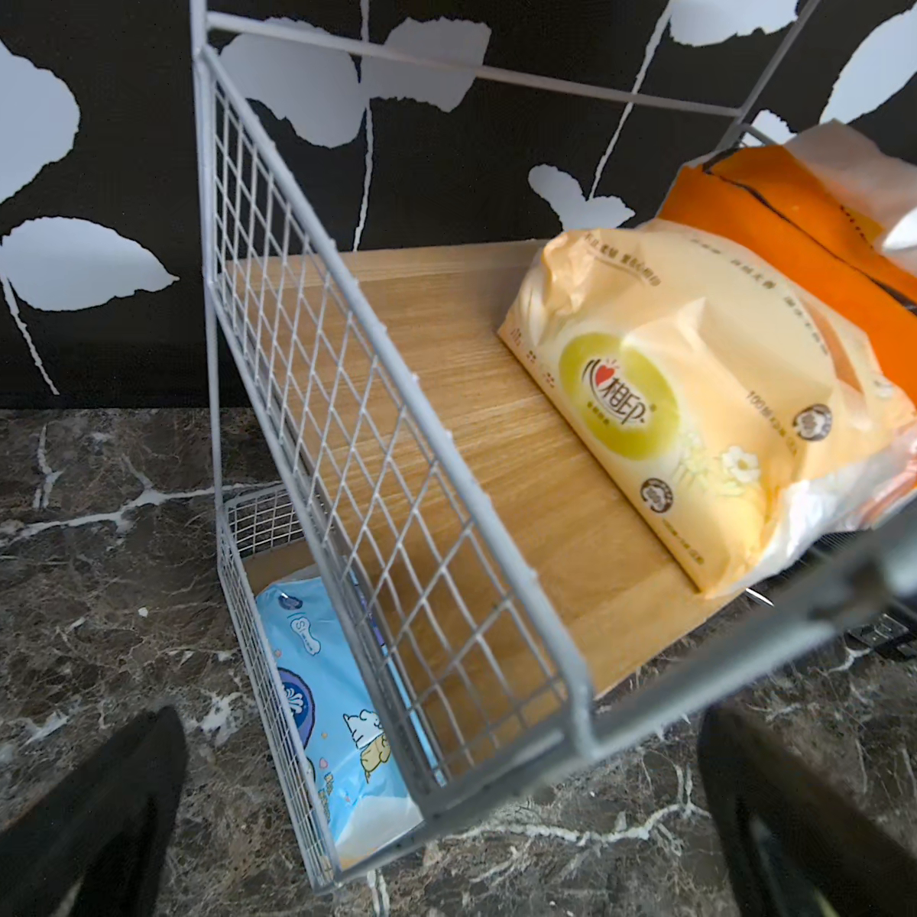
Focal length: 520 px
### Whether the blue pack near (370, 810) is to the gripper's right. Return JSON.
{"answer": false}

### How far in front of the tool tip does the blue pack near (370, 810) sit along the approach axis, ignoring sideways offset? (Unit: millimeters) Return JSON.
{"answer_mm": 99}

